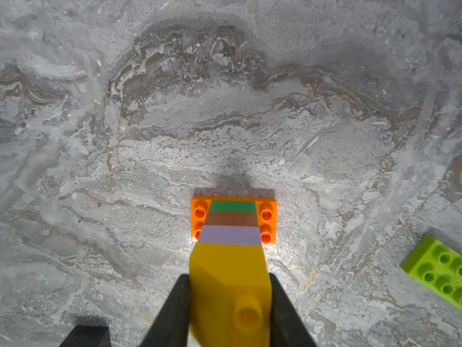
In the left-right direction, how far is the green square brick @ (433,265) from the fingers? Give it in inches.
5.7 to the right
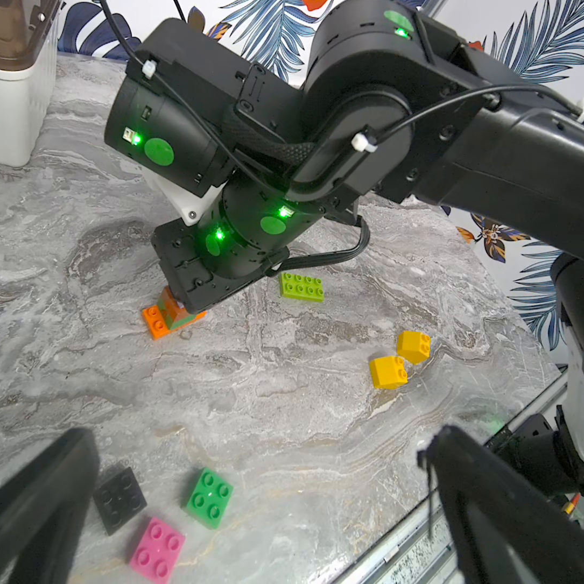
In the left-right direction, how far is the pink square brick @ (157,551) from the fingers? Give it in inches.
3.3 to the left
